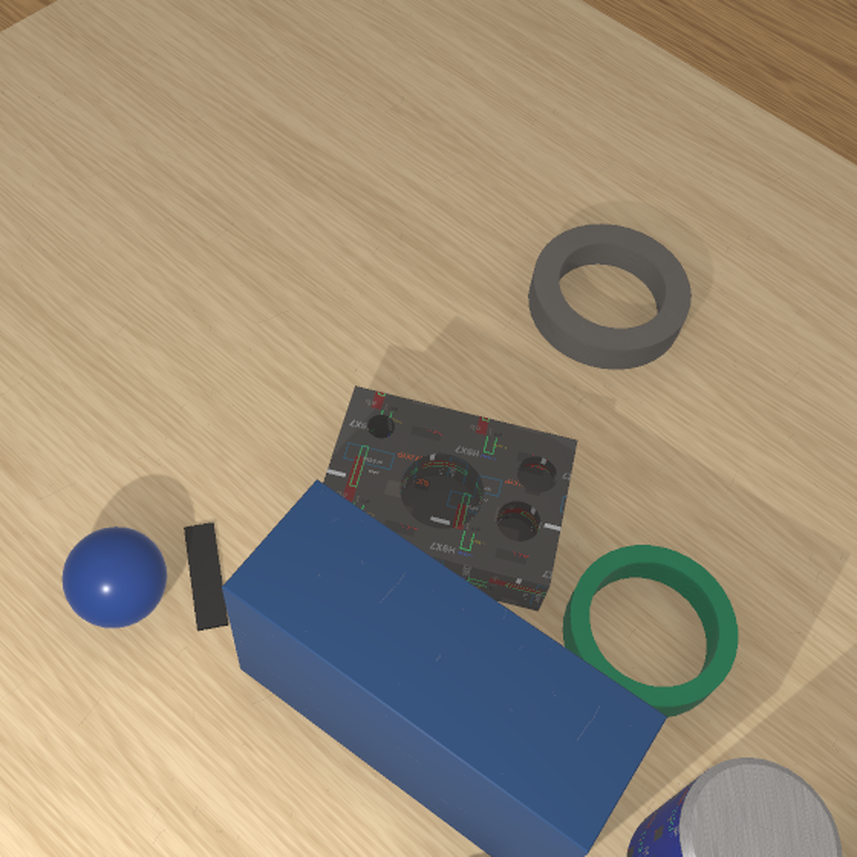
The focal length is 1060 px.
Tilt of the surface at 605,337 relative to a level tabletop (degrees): 0
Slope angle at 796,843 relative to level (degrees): 0
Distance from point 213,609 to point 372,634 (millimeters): 160
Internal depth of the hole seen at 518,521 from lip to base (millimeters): 23
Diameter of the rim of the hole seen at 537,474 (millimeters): 25
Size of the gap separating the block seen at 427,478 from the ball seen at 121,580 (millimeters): 83
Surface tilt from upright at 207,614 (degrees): 90
